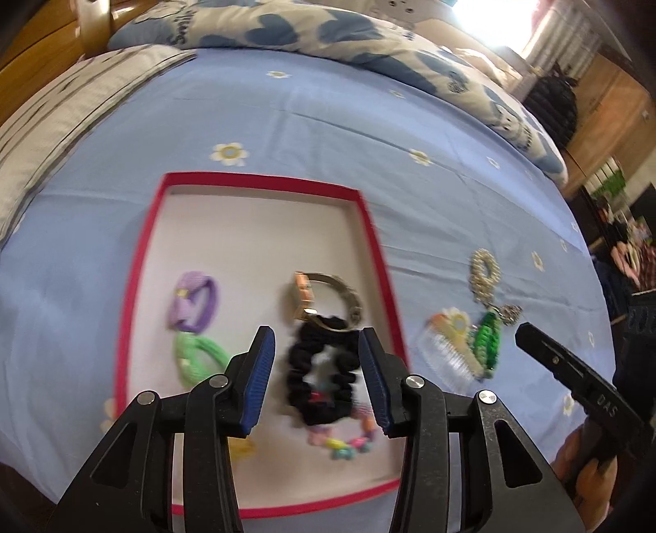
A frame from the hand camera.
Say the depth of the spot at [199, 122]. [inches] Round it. Around 12 in.
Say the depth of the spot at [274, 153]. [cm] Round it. About 29 cm from the camera.
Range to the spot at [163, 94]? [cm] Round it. 31 cm, roughly.
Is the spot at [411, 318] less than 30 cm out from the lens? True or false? True.
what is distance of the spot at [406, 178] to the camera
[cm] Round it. Roughly 34 cm.
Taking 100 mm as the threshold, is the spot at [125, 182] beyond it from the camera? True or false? True.
